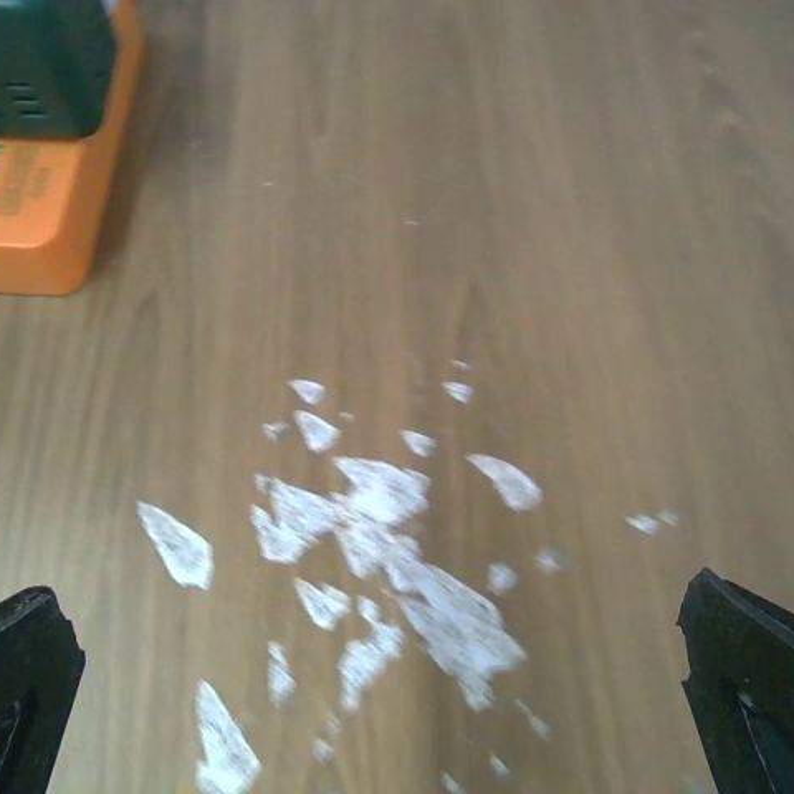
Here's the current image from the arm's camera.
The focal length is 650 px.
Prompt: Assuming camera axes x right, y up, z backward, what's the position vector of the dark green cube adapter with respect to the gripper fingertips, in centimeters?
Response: (-12.4, 14.7, -12.4)

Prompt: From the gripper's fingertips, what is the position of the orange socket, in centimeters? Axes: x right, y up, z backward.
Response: (-13.5, 10.4, -14.3)

